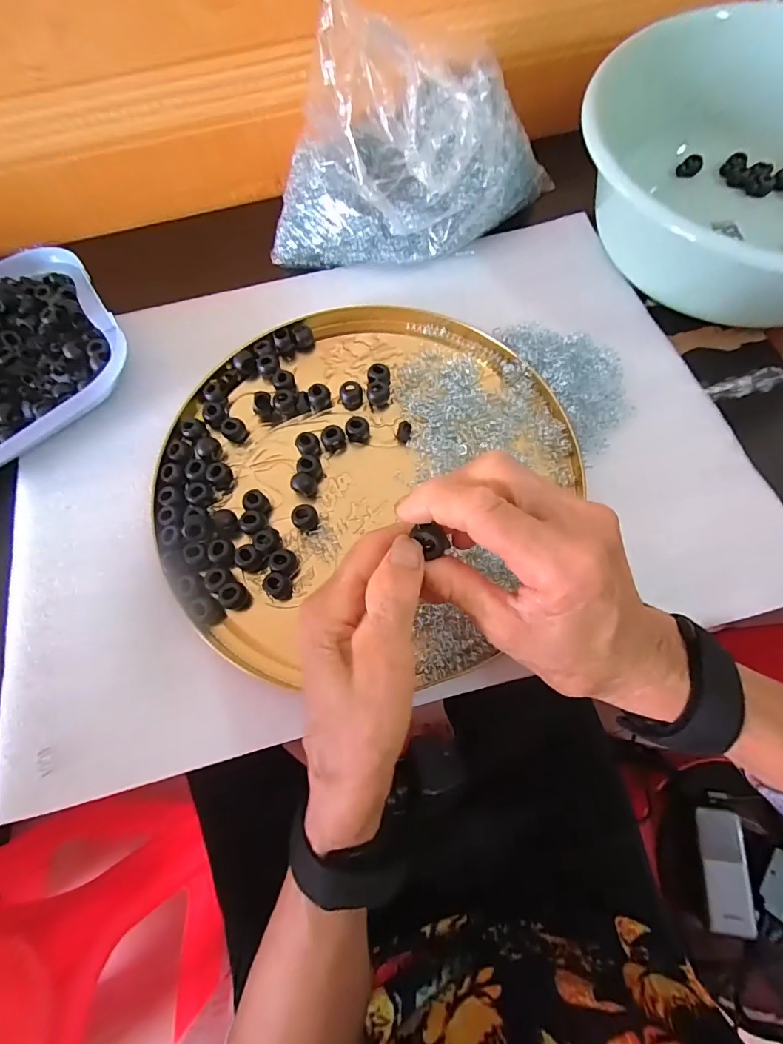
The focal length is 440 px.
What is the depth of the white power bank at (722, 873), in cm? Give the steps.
Endpoints: (717, 808), (734, 938)
Actual size: about 15.6 cm
Size in the image = sqrt((734 - 717)^2 + (938 - 808)^2) = 131 px
Distance = focal length * actual size / size in the image = 440 * 15.6 / 131 = 52.4 cm
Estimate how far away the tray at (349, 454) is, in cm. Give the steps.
Endpoints: (153, 494), (585, 494)
Actual size: about 31.2 cm
Size in the image = 585 - 153 = 432 px
Distance = focal length * actual size / size in the image = 440 * 31.2 / 432 = 31.8 cm
